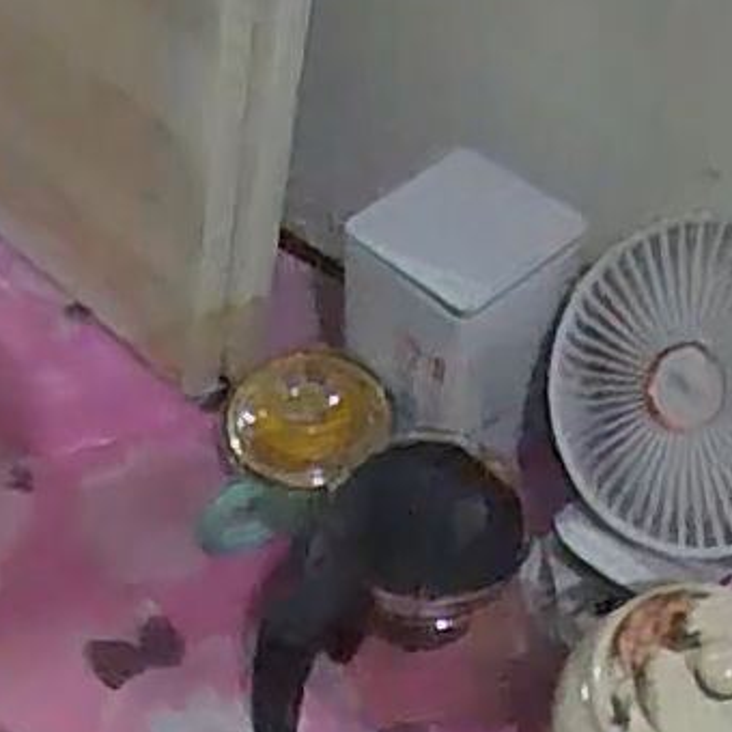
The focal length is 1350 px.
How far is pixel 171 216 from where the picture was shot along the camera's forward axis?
74.9 cm

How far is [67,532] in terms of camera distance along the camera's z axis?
2.286 ft

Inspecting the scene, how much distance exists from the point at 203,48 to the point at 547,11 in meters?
0.180

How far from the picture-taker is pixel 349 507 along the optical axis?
1.931 feet

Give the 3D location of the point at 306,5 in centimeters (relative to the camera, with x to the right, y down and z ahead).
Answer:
(-3.1, -18.4, 71.4)

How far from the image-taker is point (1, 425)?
74.4 cm

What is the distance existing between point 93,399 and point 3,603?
0.134 metres

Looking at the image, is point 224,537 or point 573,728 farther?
point 224,537

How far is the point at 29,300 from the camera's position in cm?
81.7

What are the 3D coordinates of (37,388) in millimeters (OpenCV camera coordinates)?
(-185, 13, 759)

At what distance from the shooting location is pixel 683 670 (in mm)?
537

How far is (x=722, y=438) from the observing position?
58.9 cm

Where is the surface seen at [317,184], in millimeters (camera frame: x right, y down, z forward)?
(-28, -104, 791)

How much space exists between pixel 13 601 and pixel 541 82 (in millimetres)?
394

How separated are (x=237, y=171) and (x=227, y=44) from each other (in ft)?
0.244

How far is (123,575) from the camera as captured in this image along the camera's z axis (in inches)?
26.74

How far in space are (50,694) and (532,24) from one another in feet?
1.389

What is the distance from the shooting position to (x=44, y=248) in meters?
0.815

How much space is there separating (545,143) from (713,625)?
325 mm

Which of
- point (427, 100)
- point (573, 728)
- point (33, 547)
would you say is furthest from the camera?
point (427, 100)

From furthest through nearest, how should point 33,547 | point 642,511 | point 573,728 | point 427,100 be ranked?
point 427,100 → point 33,547 → point 642,511 → point 573,728

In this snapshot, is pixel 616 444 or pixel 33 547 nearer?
pixel 616 444

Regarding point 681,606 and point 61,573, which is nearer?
point 681,606
